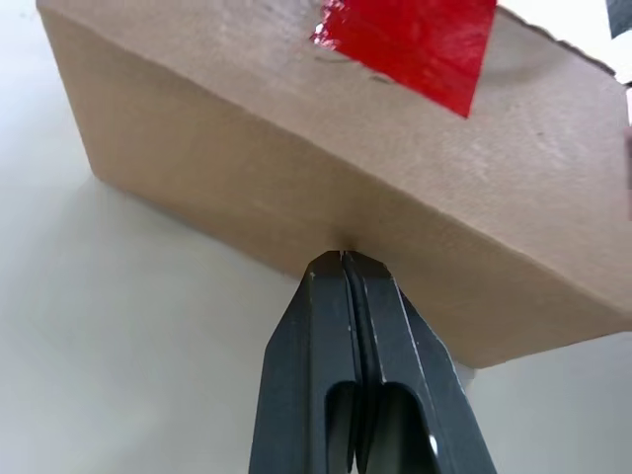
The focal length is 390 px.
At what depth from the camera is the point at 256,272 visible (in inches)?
4.53

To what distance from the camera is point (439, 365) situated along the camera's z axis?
0.202 ft

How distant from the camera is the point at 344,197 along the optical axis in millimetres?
84

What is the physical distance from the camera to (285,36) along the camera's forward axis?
8.4cm

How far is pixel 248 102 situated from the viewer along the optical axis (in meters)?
0.074

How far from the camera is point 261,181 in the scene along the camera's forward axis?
3.46 inches

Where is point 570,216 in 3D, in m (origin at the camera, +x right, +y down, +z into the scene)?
(0.059, -0.005, 0.089)

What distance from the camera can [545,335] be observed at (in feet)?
0.324

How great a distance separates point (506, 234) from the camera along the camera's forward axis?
8.1 cm

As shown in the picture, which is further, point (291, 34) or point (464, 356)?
point (464, 356)

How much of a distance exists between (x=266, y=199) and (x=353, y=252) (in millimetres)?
24

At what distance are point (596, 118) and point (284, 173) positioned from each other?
0.094 meters

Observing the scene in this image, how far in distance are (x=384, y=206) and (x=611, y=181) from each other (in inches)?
2.57

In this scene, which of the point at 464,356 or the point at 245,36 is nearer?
the point at 245,36

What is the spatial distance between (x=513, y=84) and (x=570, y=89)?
23mm

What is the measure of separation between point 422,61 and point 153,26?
6.1 centimetres

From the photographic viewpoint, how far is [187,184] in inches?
3.79

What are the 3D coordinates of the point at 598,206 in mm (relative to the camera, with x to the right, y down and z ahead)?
(69, -8, 94)

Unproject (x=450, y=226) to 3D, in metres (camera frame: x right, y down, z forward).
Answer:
(0.028, -0.002, 0.080)

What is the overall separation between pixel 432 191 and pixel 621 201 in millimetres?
57
